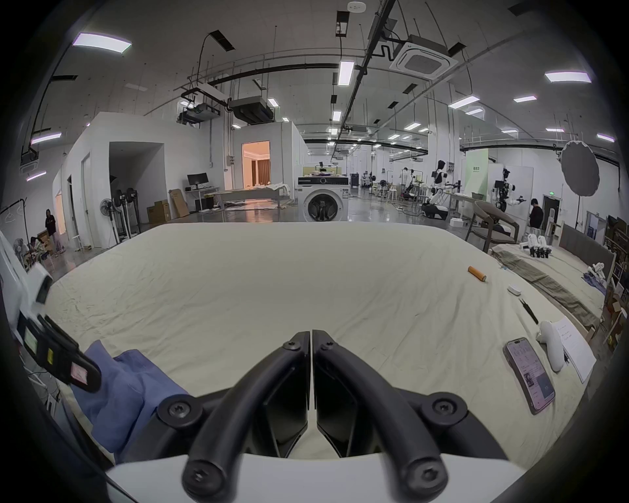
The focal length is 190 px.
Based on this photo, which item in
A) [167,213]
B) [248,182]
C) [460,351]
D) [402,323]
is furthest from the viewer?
[248,182]

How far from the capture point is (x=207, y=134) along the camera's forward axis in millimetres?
5206

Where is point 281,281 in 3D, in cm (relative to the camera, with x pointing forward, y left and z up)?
(45.9, 8.3, -7.5)

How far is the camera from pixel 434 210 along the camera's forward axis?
13.306 feet

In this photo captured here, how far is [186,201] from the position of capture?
506.1cm

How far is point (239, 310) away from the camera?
352mm

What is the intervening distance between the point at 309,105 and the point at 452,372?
9519 millimetres

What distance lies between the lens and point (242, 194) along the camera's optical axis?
1994mm

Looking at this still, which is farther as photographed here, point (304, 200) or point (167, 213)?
point (167, 213)

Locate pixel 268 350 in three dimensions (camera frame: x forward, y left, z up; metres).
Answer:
(0.266, 0.075, -0.157)

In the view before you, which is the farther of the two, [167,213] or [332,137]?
[332,137]

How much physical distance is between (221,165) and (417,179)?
25.850 feet

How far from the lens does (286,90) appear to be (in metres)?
6.260

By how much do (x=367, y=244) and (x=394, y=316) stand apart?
0.406m

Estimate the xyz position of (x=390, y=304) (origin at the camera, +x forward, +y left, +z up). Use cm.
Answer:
(36.5, -16.1, -11.2)

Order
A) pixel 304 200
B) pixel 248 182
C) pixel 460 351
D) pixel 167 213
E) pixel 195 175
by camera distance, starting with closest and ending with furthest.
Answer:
pixel 460 351 → pixel 304 200 → pixel 167 213 → pixel 195 175 → pixel 248 182

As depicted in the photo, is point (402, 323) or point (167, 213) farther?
point (167, 213)

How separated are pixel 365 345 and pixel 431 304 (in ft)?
0.648

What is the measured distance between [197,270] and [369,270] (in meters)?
0.519

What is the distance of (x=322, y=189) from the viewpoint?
6.689 feet

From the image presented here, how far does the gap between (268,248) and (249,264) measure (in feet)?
0.448

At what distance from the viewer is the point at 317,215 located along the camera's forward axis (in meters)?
2.235

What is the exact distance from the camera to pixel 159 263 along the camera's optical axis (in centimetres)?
53.6
